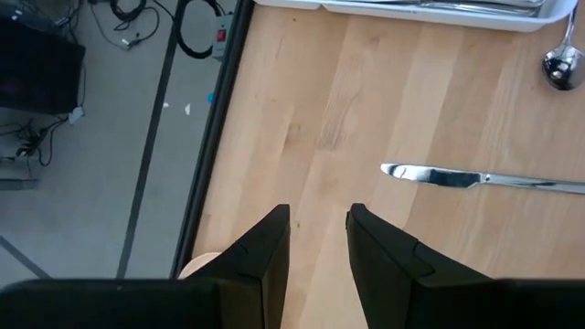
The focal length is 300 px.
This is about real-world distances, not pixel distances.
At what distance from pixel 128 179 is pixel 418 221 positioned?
1.889 m

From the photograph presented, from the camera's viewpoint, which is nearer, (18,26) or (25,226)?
(18,26)

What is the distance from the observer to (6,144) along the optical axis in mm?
2241

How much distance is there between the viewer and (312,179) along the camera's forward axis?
16.12 inches

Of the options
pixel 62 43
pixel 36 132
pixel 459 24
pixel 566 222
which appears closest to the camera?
pixel 566 222

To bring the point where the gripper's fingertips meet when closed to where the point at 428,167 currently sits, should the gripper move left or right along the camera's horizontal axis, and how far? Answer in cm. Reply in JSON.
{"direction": "right", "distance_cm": 14.8}

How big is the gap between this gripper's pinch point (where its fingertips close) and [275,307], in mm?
45

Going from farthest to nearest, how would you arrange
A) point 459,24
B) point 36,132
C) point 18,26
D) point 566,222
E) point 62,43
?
1. point 36,132
2. point 62,43
3. point 18,26
4. point 459,24
5. point 566,222

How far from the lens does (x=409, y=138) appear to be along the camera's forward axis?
1.182ft

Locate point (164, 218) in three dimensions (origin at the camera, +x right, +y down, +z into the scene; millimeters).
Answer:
(-742, 294, 1686)

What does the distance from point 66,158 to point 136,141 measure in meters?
0.755

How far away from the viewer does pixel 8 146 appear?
2.245m

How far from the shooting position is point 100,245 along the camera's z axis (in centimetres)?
192.3

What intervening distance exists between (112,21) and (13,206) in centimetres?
174.3

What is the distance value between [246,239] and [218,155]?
416 millimetres

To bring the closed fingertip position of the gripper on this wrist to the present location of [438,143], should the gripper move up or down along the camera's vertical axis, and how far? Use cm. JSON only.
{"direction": "up", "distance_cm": 4.8}

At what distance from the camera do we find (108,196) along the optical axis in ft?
6.237

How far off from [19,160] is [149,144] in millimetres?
1410

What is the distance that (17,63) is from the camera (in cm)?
176.5

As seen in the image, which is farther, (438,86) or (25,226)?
(25,226)

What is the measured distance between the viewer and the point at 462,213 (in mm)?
335

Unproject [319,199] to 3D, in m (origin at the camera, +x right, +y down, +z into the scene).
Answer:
(0.033, 0.044, 0.404)

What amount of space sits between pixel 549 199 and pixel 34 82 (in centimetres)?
253.2

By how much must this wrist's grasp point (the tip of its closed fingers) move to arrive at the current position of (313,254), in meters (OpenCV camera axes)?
(0.016, 0.100, 0.296)

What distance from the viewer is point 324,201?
1.316ft

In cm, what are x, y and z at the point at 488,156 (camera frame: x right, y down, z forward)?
(21.5, -1.2, 32.6)

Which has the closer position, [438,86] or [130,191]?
[438,86]
